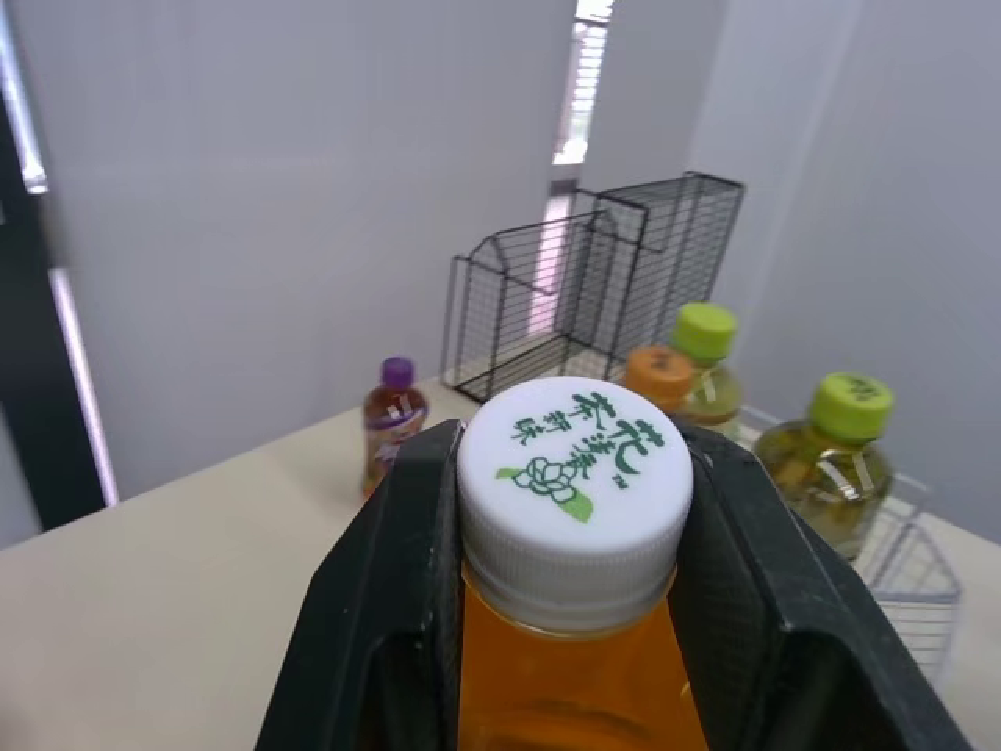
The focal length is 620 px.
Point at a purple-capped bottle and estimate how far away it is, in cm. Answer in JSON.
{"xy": [394, 406], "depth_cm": 54.9}
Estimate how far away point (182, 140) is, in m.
0.63
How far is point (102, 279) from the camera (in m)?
0.64
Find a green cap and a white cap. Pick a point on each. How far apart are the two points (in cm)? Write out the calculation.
Green cap: at (853, 402), depth ≈ 27.0 cm
White cap: at (574, 470), depth ≈ 7.9 cm
Gap across the image ≈ 14.4 cm
Depth gap = 27.0 − 7.9 = 19.1 cm
Total distance = √(gap across the image² + depth gap²) = √(14.4² + 19.1²) = 23.9 cm
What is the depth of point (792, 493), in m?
0.30
